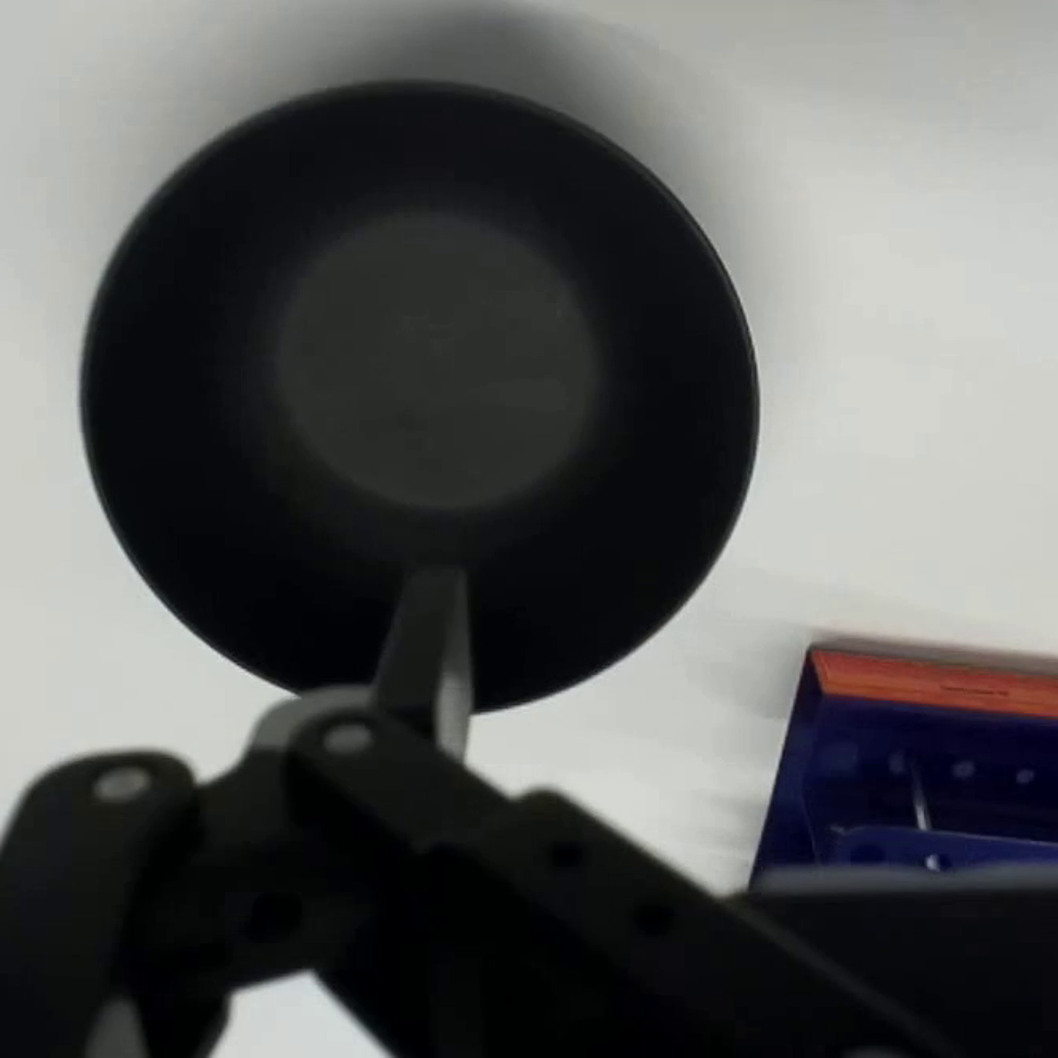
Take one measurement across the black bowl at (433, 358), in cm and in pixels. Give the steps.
Real size ≈ 17.9 cm
Edges: (84, 353), (756, 432)
Size in pixels = √((756 - 84)² + (432 - 353)²) = 677 px
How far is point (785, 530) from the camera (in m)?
0.408
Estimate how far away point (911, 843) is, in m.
0.384
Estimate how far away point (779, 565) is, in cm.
41.2
